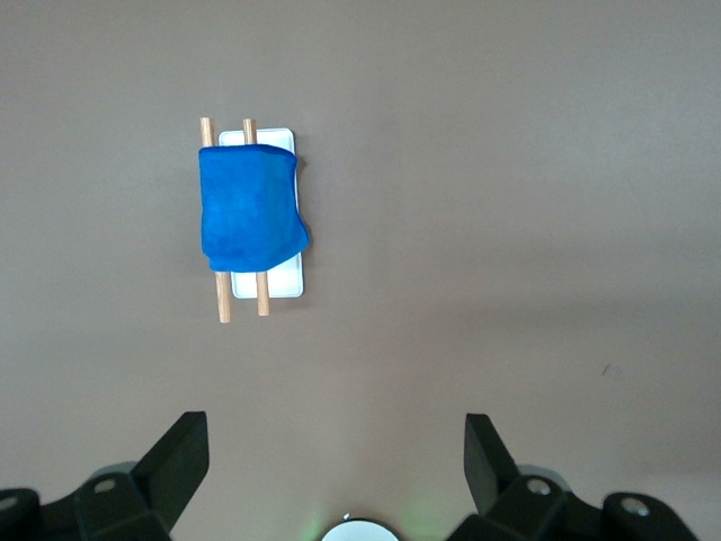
Q1. distance from camera to the towel seen at (x=250, y=211)?
A1. 52.0 centimetres

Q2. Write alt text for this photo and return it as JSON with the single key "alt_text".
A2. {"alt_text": "A blue cloth draped over two wooden rods with a white base, seen from above between dark gripper fingers."}

Q3. Please verify whether the lens is less than 120 centimetres from the spot at pixel (x=55, y=287). Yes or no?
A3. yes

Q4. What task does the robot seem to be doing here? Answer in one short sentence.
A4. The robot seems to be hanging a cloth on a rack or taking it off.

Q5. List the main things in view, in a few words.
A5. Blue cloth, wooden rods, white base, black gripper fingers, plain grey-brown surface

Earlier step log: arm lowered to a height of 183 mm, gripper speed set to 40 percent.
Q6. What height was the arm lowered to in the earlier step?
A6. 183 mm

